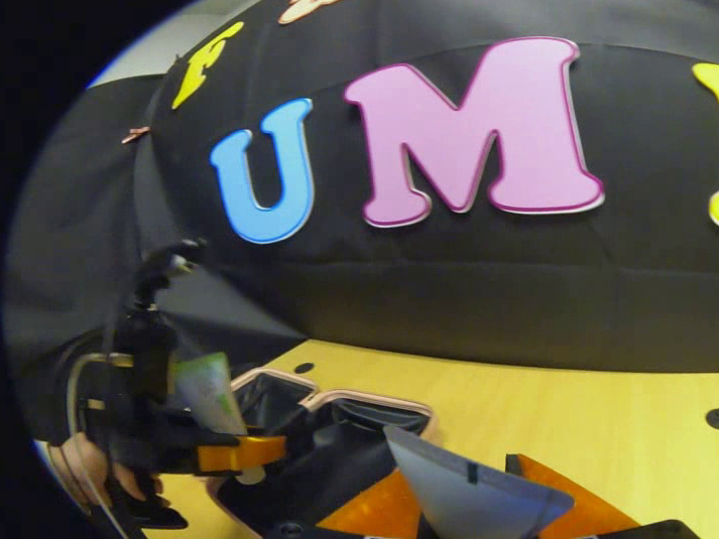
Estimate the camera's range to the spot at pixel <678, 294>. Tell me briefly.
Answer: Depth: 28.7 centimeters.
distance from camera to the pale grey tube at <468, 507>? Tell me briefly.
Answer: I'd say 5.8 centimeters.
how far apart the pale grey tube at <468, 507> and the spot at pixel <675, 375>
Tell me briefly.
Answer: They're about 56.6 centimeters apart.
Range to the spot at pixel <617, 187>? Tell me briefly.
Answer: Estimated at 30.4 centimeters.
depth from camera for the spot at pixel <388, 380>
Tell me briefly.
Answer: It's roughly 60.6 centimeters from the lens.
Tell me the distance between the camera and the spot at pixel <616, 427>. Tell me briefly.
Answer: I'd say 28.3 centimeters.
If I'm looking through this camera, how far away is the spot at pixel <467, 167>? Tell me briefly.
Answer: The camera is 40.9 centimeters from the spot at pixel <467, 167>.
